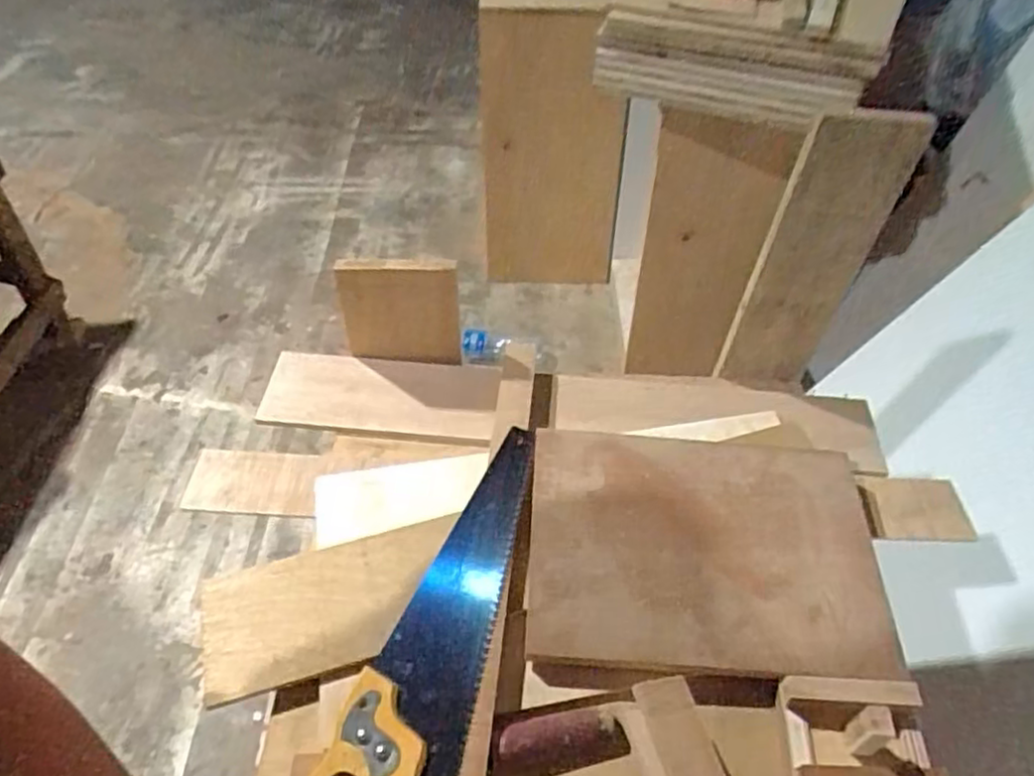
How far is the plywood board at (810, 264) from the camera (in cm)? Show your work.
Edge pixels: (884, 110), (736, 382)
Actual size ≈ 32.2 cm
Apparent size = √((884 - 736)² + (382 - 110)²) = 310 px
Focal length ≈ 700 px
Depth = focal length · actual size / apparent size = 700 · 32.2 / 310 = 72.7 cm
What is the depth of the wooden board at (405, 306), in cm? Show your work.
Edge pixels: (341, 311), (459, 311)
Actual size ≈ 13.3 cm
Apparent size = 459 - 341 = 118 px
Depth = focal length · actual size / apparent size = 700 · 13.3 / 118 = 78.9 cm
